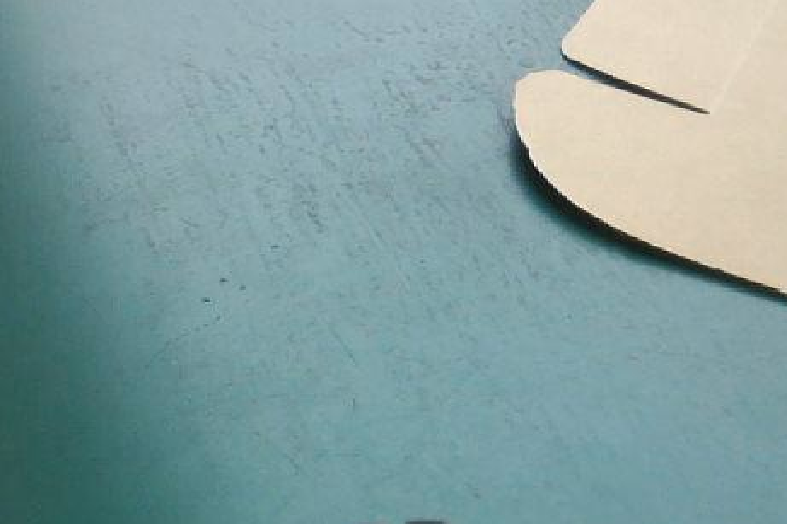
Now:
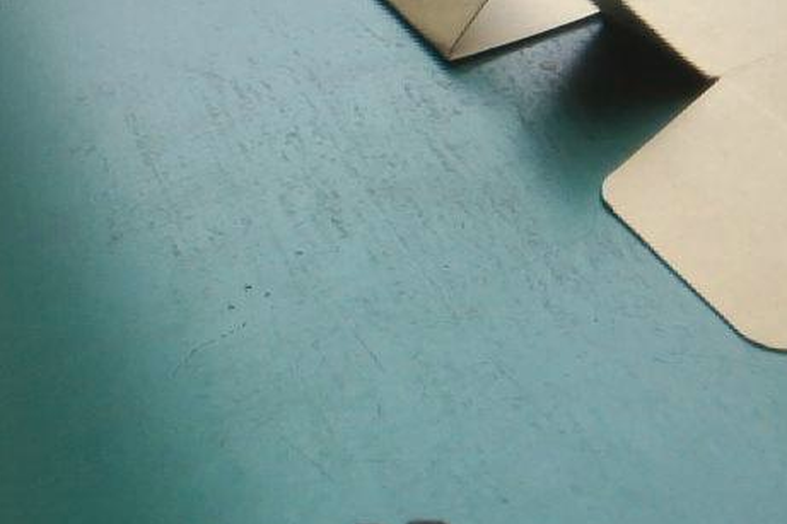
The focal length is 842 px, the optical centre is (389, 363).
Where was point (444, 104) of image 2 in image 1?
[423, 100]
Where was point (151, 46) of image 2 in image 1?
[127, 35]
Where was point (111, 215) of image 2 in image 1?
[85, 206]
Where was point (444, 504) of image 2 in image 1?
[417, 499]
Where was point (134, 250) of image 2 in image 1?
[107, 241]
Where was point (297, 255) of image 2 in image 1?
[273, 248]
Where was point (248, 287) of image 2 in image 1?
[223, 280]
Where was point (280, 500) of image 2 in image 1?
[253, 495]
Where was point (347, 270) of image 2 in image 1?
[323, 264]
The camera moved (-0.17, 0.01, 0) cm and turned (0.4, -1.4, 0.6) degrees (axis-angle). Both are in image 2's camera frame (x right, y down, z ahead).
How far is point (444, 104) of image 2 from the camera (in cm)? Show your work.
In image 1: (423, 100)
Lens distortion: small
Corrected for the turn = (423, 100) rotated by (-0.4, 1.4, -0.6) degrees = (441, 106)
Disparity in x = 441 − 444 = -3 px, too small to triangulate
Depth by eye ≈ 46.0 cm
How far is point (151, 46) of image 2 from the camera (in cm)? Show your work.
In image 1: (127, 35)
Lens distortion: small
Corrected for the turn = (127, 35) rotated by (-0.4, 1.4, -0.6) degrees = (147, 47)
Disparity in x = 147 − 151 = -4 px, too small to triangulate
Depth by eye ≈ 52.6 cm
